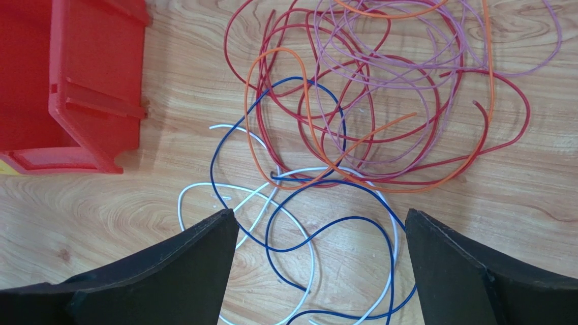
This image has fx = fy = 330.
Along the viewing direction, how far away is the red plastic bin seen at [71, 39]? [inches] Digits only.
9.4
Estimate the left/right move needed to align the gripper with the red plastic bin seen at [71, 39]. [inches]
left: 7.2
